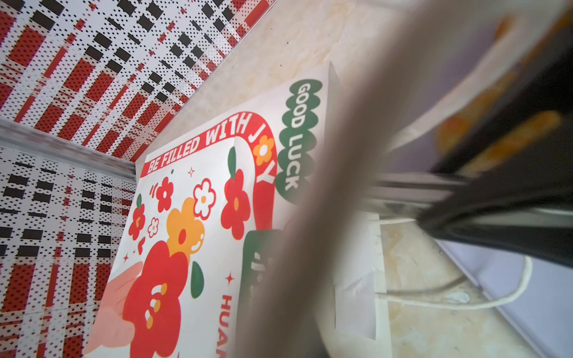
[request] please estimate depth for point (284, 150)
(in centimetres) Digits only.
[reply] 12.6
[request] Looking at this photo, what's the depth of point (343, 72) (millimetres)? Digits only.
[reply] 294
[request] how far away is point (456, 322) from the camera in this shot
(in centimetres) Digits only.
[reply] 16.3
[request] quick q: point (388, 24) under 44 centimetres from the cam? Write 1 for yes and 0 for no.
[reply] 1
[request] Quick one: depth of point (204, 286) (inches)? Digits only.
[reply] 5.7
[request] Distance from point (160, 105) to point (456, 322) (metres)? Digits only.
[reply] 0.660
